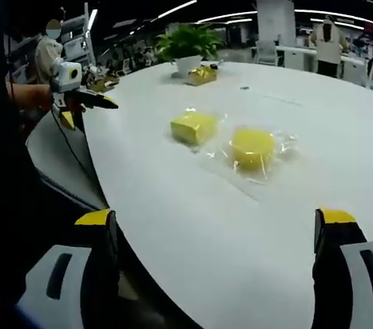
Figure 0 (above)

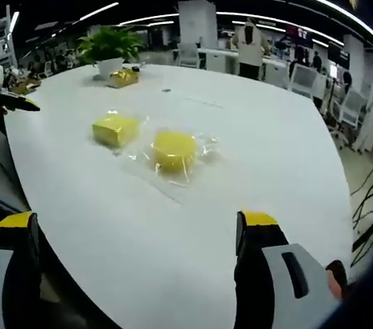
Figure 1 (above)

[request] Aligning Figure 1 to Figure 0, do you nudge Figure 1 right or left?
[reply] right
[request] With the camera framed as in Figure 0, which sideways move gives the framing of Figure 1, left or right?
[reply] right
